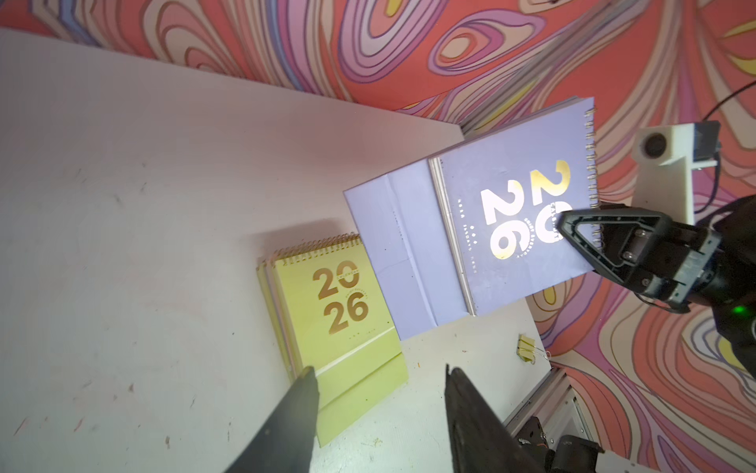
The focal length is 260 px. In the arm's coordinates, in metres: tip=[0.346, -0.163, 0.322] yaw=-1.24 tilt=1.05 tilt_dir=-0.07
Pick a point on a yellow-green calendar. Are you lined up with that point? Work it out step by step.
Yellow-green calendar: pixel (332, 321)
Spot straight below the gripper: (238, 376)
Gap right in the image ≈ 0.091 m
Gap up in the image ≈ 0.061 m
Image right, in the arm's axes = (cos(yaw), sin(yaw)) = (cos(-1.24), sin(-1.24)) = (0.325, -0.946)
Image up, in the arm's axes = (-sin(yaw), cos(yaw)) = (0.946, 0.325)
Move = gap right * image right + gap up * image up = 0.091 * (0.325, -0.946) + 0.061 * (0.946, 0.325) = (0.087, -0.066) m
New position = tip + move = (0.346, -0.163) + (0.087, -0.066) = (0.433, -0.229) m
Distance to move = sqrt(0.087^2 + (-0.066)^2) = 0.109 m
Lined up (within 0.02 m)? 0.109 >= 0.02, so no
